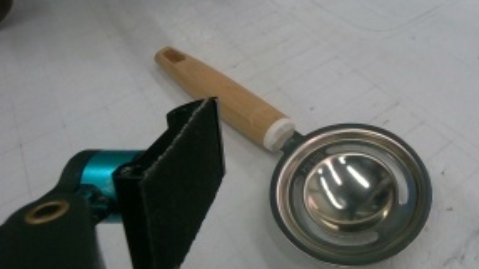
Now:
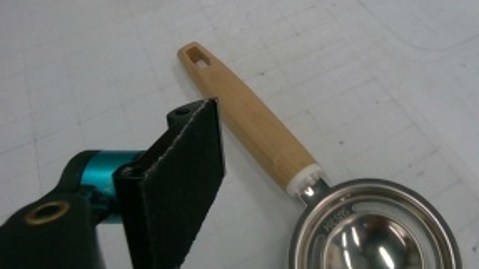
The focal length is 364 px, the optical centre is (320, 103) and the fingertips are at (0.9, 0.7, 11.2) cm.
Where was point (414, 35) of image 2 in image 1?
[367, 21]
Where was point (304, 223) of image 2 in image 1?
[282, 166]
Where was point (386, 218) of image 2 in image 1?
[358, 156]
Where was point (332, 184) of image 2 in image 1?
[305, 133]
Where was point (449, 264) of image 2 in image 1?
[419, 181]
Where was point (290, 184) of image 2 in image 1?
[266, 136]
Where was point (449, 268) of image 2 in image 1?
[420, 184]
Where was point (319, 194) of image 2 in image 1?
[294, 142]
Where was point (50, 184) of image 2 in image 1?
[44, 183]
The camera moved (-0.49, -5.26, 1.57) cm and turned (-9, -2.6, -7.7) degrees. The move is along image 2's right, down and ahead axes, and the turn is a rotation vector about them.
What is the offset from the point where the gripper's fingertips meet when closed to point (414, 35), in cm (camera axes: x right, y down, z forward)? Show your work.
Same point in image 1: (367, 21)
Lens distortion: small
Corrected for the turn = (367, 21) rotated by (9, 2.6, 7.7) degrees = (402, -34)
Parallax in y = -34 - 35 = -69 px
Pixels from centre = -34 - 103 = -137 px
Depth = (focal length × move down - pixels from centre × move ahead) / parallax = (364 × (-5.26) - (-137) × 1.57) / (-69) = (-1914.64 - (-215.09)) / (-69) = -1699.55 / (-69) = 24.6 cm
Right of the camera = (x - centre x) × depth / focal length = (414 - 320) × 24.6 / 364 = 6.4 cm
Down from the camera = (y - centre y) × depth / focal length = (35 - 103) × 24.6 / 364 = -4.6 cm
From the fingertips = (right, down, depth) - fingertips = (6.4, -4.6, 24.6) - (0.9, 0.7, 11.2) = (5.5, -5.3, 13.4) cm
Would the fingertips close on that exact spot? no
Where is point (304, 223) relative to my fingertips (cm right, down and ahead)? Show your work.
Same point in image 1: (282, 166)
Lens distortion: small
Corrected for the turn = (282, 166) rotated by (9, 2.6, 7.7) degrees = (295, 104)
Parallax in y = 104 - 223 = -119 px
Pixels from centre = 104 - 103 = 1 px
Depth = (focal length × move down - pixels from centre × move ahead) / parallax = (364 × (-5.26) - 1 × 1.57) / (-119) = (-1914.64 - 1.57) / (-119) = -1916.21 / (-119) = 16.1 cm
Right of the camera = (x - centre x) × depth / focal length = (304 - 320) × 16.1 / 364 = -0.7 cm
Down from the camera = (y - centre y) × depth / focal length = (223 - 103) × 16.1 / 364 = 5.3 cm
From the fingertips = (right, down, depth) - fingertips = (-0.7, 5.3, 16.1) - (0.9, 0.7, 11.2) = (-1.6, 4.6, 4.9) cm
Would the fingertips close on that exact spot? no
